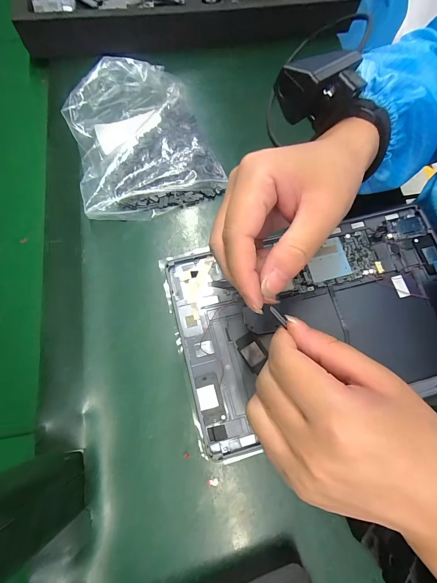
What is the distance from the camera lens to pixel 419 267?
0.865 ft

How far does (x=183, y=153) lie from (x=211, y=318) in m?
0.186

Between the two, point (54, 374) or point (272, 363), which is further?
point (54, 374)

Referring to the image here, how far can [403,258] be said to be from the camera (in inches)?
10.48

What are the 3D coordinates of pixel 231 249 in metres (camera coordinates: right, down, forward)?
(0.007, -0.023, 0.152)

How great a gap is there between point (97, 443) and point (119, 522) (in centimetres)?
6.1

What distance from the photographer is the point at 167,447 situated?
23.7cm

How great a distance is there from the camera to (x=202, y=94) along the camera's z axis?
1.169 ft

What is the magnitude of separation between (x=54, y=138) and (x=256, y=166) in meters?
0.294

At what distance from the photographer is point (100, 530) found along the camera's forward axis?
219 mm

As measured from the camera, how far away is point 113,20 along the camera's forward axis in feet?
1.103

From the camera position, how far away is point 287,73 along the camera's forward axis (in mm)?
192

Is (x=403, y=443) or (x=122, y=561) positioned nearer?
(x=403, y=443)

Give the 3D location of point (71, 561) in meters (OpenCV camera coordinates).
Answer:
(-0.108, 0.198, 0.208)

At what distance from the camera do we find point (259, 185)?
0.482 feet

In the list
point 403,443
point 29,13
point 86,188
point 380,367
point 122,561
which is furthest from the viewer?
point 29,13

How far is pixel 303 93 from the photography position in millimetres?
195

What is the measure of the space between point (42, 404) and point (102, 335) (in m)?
0.072

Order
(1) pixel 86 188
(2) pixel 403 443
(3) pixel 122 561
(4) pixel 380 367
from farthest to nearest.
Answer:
(1) pixel 86 188, (3) pixel 122 561, (4) pixel 380 367, (2) pixel 403 443

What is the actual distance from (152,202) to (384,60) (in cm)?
24.0

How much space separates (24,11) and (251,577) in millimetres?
596

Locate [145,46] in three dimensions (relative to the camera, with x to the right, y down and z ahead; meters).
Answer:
(-0.092, -0.310, 0.358)

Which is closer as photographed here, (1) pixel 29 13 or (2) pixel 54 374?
(2) pixel 54 374
